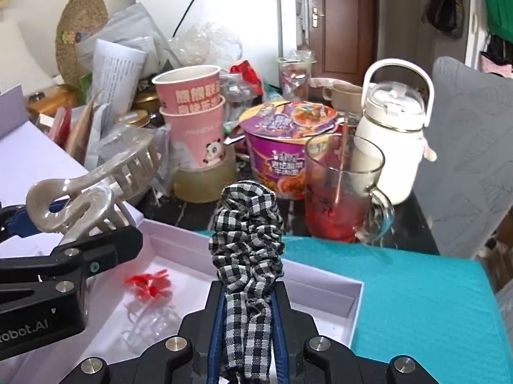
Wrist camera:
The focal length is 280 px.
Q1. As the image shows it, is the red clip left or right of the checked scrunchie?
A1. left

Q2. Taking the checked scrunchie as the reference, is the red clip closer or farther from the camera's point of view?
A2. farther

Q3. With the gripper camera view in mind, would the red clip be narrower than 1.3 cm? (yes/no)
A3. no

